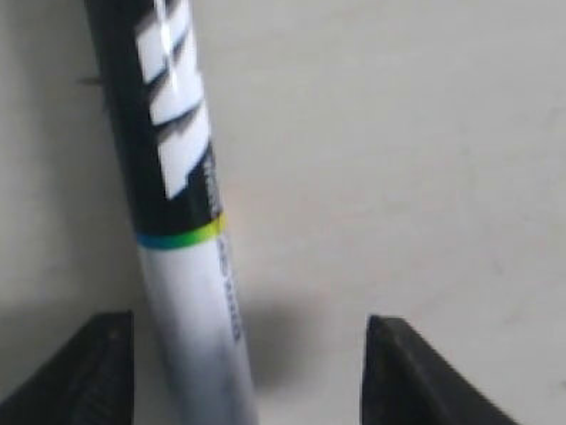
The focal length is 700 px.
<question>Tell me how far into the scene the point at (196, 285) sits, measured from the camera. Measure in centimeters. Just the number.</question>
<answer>11.4</answer>
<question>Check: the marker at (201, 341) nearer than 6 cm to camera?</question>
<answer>nope</answer>
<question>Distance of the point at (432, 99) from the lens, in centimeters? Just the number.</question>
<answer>11.7</answer>
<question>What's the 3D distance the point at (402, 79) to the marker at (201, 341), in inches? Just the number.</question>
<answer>2.2</answer>
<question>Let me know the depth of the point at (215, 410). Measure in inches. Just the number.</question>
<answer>4.8</answer>
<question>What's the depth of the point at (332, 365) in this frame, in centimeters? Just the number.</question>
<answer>13.6</answer>
